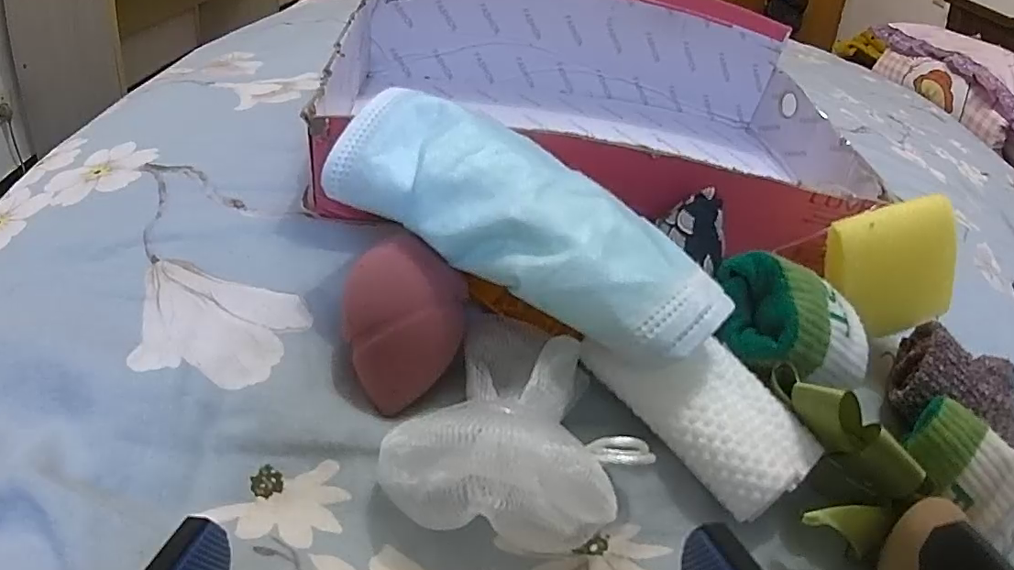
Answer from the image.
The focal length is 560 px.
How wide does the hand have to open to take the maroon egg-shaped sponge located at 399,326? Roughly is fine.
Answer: 4 centimeters
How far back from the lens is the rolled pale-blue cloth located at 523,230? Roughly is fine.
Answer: 15 centimeters
